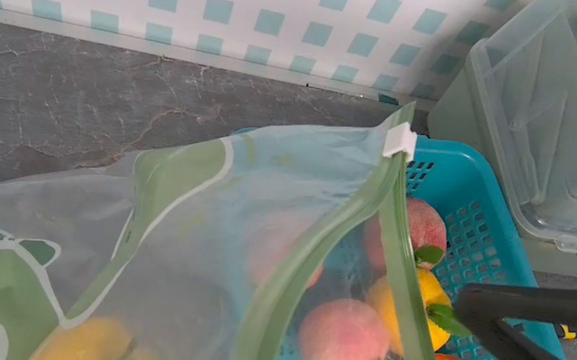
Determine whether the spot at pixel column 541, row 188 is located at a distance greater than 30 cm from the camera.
Yes

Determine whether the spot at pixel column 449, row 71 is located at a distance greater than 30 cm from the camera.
Yes

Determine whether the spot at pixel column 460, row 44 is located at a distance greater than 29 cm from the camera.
Yes

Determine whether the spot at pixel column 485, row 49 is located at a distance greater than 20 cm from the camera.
Yes

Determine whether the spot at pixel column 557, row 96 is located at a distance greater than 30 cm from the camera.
Yes

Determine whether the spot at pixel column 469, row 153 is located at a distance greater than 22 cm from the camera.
Yes

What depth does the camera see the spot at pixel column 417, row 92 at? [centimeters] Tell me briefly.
Somewhere near 64.5 cm.

